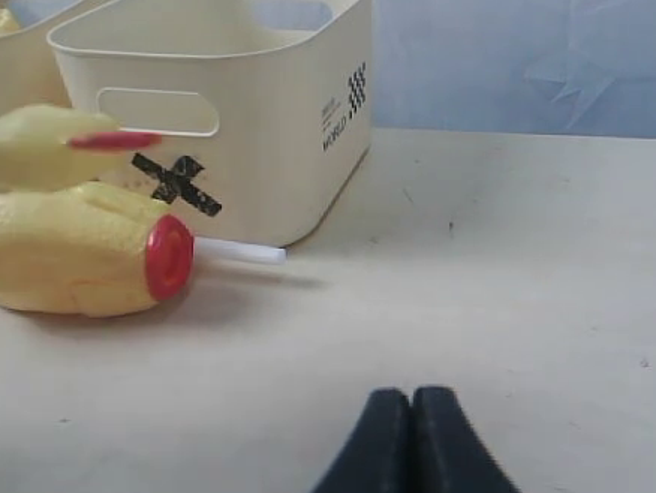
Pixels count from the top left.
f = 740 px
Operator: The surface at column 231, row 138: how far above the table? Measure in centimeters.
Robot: Around 9.2 cm
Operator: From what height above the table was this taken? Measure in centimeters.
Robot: Around 27.5 cm
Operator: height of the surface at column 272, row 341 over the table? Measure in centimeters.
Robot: Around 0.0 cm
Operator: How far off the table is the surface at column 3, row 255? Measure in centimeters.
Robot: Around 5.9 cm
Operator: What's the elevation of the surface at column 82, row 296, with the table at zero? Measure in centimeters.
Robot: Around 2.8 cm
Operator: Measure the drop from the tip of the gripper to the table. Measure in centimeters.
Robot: Around 18.5 cm
